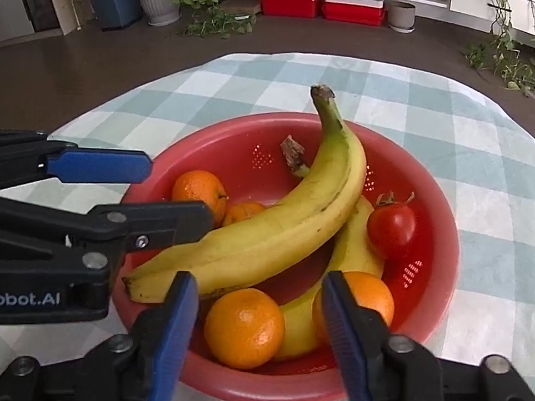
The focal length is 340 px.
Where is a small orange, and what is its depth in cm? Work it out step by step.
Location: (196, 185)
Opposite edges: (177, 178), (225, 207)
Size in pixels = sqrt((225 - 177)**2 + (207 - 178)**2) = 56 px
Real size ~ 3.6 cm
Depth = focal length * real size / size in pixels = 340 * 3.6 / 56 = 21.9 cm
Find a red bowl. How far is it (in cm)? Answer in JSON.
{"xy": [239, 150], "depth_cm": 24.8}
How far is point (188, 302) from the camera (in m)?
0.10
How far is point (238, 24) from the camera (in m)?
1.77
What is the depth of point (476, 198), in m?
0.24
